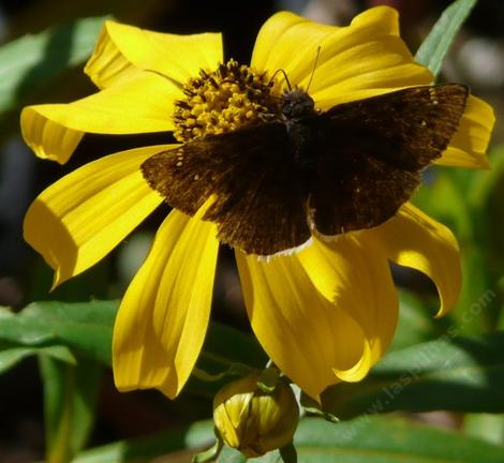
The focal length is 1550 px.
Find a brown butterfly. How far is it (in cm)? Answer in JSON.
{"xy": [312, 167], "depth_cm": 16.8}
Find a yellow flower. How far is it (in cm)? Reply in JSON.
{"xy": [179, 267], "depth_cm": 16.9}
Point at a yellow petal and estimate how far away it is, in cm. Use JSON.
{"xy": [166, 308], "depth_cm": 16.6}
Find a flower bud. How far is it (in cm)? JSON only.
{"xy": [255, 416], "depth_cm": 15.7}
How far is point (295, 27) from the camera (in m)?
0.19
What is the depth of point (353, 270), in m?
0.17
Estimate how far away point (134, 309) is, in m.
0.17
